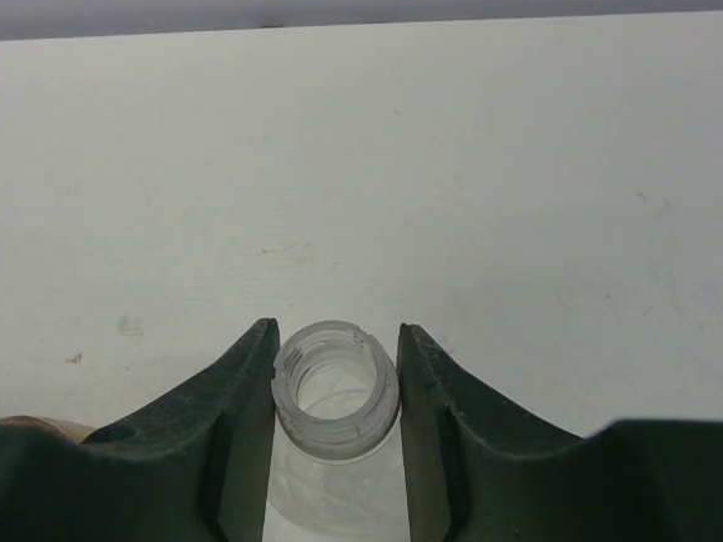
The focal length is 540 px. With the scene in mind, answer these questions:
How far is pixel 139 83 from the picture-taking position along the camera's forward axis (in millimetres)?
435

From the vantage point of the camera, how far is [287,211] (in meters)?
0.380

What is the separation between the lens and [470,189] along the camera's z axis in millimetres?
380

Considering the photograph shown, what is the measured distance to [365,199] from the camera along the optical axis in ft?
1.251

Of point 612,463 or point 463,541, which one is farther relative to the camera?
point 463,541

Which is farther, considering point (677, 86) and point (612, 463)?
point (677, 86)

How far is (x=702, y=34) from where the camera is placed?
1.397 ft

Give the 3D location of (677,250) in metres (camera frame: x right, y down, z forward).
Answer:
(0.205, -0.013, 0.354)

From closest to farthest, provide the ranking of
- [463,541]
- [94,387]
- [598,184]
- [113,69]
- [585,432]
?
1. [463,541]
2. [585,432]
3. [94,387]
4. [598,184]
5. [113,69]

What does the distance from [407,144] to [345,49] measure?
0.350 ft

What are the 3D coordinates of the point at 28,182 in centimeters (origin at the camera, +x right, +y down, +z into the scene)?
(-25.3, -6.7, 40.2)

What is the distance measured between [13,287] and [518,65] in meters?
0.406

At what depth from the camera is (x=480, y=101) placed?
1.343 feet

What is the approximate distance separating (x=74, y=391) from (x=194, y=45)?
29.0 centimetres

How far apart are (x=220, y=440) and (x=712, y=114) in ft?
1.456

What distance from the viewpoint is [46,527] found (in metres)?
0.038

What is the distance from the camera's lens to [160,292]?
36.0 cm

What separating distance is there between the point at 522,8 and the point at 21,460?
1.602ft

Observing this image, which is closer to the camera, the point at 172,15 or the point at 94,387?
the point at 94,387

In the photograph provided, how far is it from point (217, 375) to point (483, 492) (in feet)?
0.196

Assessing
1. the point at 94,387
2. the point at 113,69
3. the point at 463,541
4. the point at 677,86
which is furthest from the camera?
the point at 113,69

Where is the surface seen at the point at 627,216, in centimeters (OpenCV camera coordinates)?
(17.8, -3.7, 36.6)

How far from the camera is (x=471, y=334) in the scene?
339 mm
